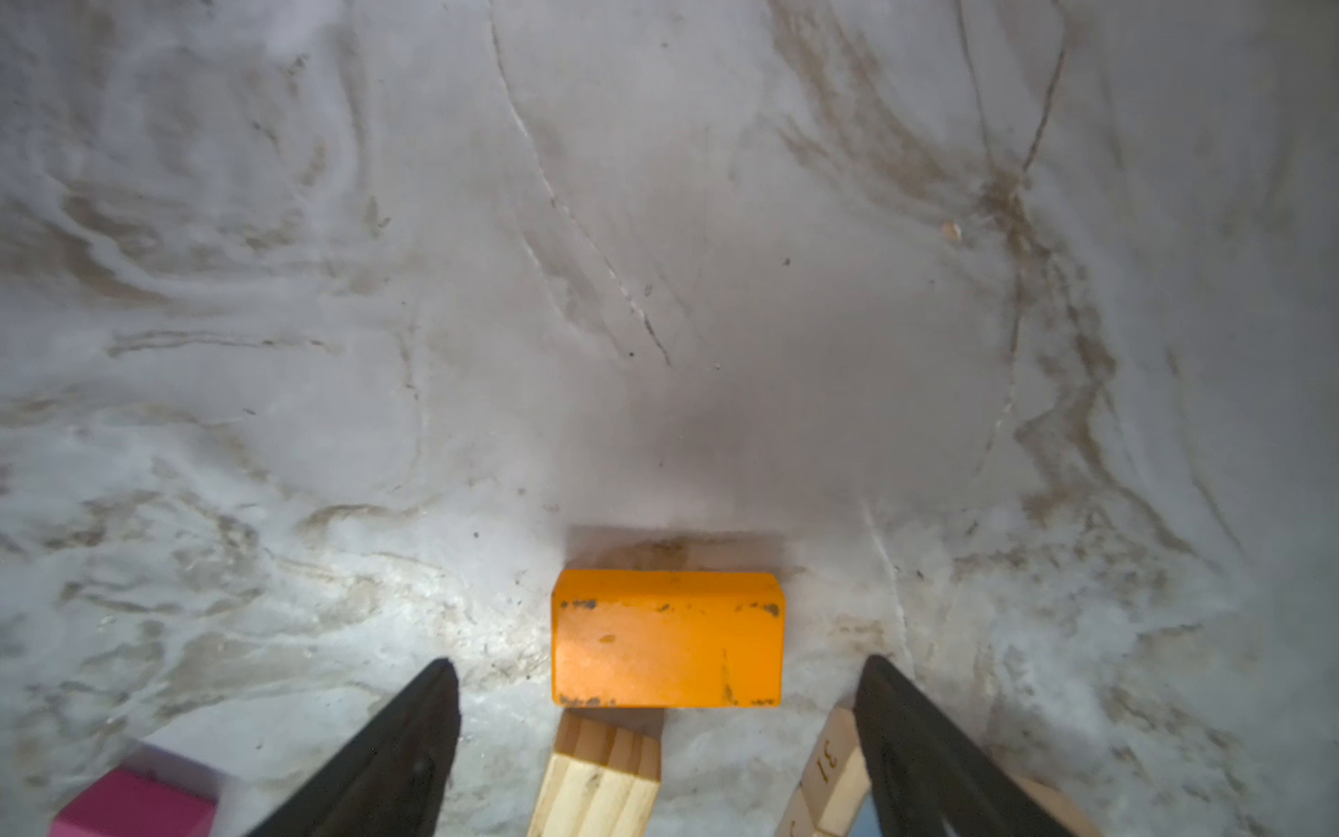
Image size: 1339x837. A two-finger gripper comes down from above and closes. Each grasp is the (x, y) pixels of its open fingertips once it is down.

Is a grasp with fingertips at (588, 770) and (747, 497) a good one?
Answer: No

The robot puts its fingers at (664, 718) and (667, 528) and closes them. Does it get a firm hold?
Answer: Yes

